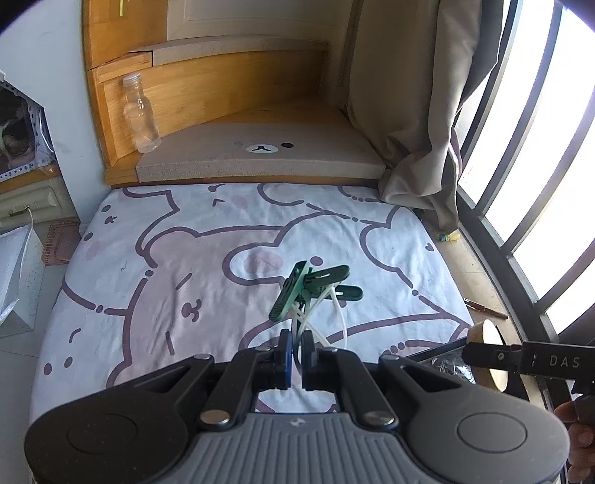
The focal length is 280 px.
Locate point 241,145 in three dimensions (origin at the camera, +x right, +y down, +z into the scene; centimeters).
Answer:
(-11.9, -27.3, 54.7)

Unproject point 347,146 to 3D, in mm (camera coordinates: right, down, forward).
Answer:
(119, -296, 602)

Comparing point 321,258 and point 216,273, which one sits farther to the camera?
point 321,258

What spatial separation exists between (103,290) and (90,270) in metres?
0.06

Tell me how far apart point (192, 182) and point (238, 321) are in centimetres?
33.9

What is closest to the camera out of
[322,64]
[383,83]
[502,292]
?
[502,292]

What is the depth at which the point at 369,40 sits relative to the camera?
0.50m

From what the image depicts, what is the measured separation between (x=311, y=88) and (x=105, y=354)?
3.330ft

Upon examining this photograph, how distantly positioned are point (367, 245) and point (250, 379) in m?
0.44

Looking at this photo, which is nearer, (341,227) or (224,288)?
(224,288)

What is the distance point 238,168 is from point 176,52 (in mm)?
311

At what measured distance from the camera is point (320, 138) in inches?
24.16

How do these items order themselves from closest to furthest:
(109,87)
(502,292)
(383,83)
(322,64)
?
(109,87), (502,292), (383,83), (322,64)

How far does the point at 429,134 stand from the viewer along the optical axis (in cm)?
46.9

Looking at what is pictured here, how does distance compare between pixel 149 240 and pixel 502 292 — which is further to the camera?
pixel 502 292

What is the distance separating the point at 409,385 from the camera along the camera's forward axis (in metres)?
0.07

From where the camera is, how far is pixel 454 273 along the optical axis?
21.97 inches

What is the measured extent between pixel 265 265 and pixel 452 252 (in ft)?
1.52

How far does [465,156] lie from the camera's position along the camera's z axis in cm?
54.6

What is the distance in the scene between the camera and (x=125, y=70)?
0.35m

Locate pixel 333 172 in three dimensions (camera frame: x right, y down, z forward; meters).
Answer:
(0.077, -0.212, 0.564)

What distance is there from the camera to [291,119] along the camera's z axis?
0.68m

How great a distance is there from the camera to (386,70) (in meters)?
0.52
